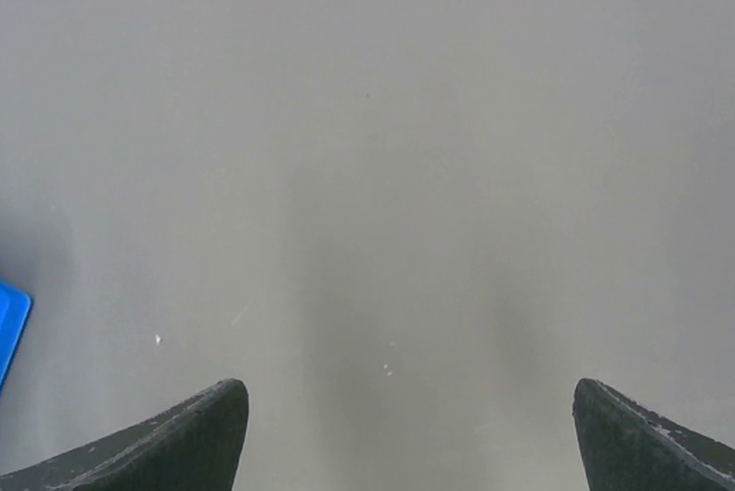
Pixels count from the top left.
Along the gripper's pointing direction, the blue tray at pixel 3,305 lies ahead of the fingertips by 200mm.
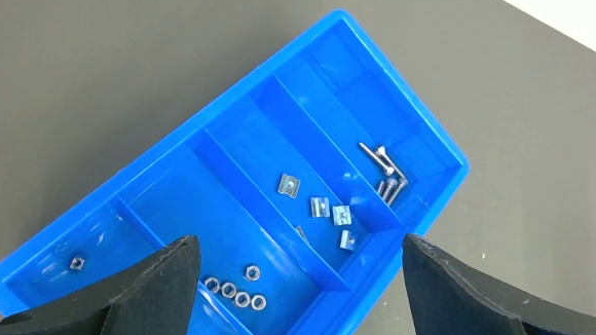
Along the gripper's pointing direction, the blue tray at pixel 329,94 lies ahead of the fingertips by 279mm.
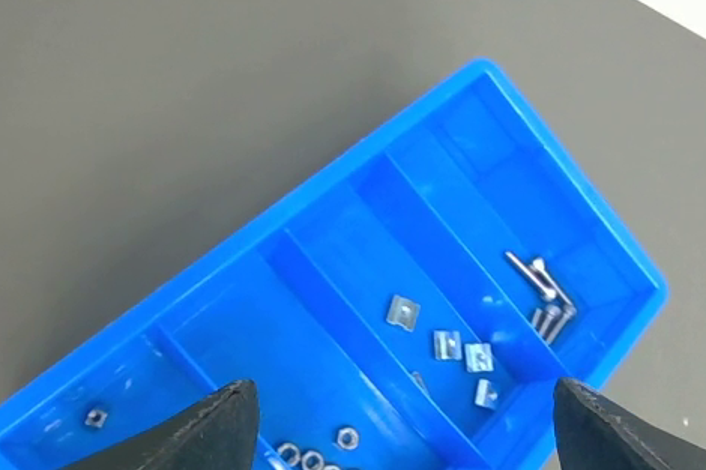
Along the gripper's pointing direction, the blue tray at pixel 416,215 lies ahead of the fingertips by 207mm.
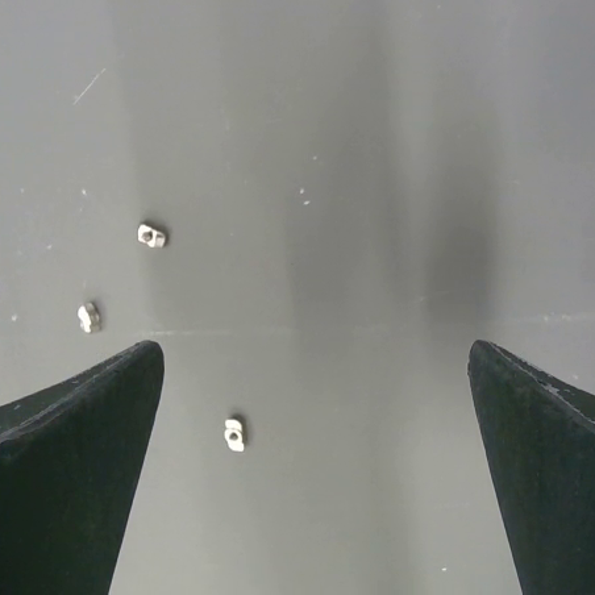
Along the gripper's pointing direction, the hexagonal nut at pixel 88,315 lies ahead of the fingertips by 73mm.
